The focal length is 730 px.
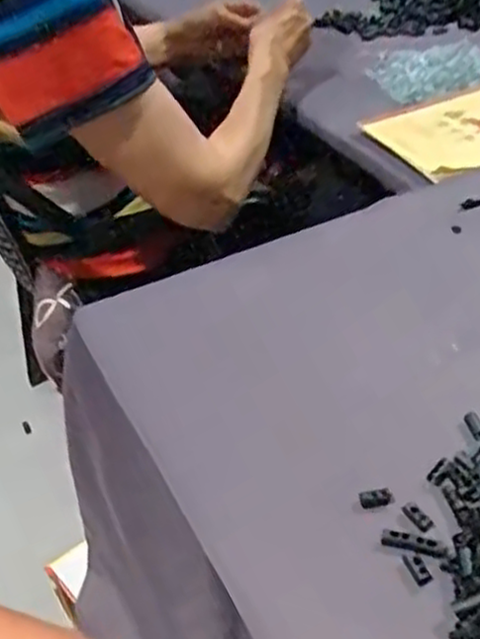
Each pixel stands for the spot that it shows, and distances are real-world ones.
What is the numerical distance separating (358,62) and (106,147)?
0.476m

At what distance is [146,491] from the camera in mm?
679

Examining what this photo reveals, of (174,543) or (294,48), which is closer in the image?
(174,543)

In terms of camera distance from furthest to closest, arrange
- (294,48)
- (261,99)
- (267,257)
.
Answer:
1. (294,48)
2. (261,99)
3. (267,257)

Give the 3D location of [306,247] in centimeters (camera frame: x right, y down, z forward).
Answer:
(5.7, -6.1, 63.9)

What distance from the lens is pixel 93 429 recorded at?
0.654m

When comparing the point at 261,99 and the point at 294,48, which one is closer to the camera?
the point at 261,99

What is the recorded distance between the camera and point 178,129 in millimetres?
688

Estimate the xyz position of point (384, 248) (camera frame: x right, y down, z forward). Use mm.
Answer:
(125, -60, 640)

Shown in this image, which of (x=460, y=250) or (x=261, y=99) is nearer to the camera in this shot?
(x=460, y=250)

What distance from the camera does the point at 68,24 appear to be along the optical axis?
0.627 m

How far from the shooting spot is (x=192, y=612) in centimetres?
68.3

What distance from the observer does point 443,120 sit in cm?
84.9

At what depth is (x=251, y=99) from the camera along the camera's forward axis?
81.2 centimetres

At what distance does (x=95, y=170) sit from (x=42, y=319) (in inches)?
7.04

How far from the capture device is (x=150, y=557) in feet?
2.260

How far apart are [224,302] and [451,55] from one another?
1.929ft

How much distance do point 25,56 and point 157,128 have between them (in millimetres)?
124

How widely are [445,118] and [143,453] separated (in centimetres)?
51.5

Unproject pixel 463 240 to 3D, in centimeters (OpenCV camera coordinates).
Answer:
(19.7, -6.8, 65.2)

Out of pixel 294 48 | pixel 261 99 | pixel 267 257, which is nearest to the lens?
pixel 267 257

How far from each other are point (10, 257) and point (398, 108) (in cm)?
49.3

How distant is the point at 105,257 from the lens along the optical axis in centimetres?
84.4
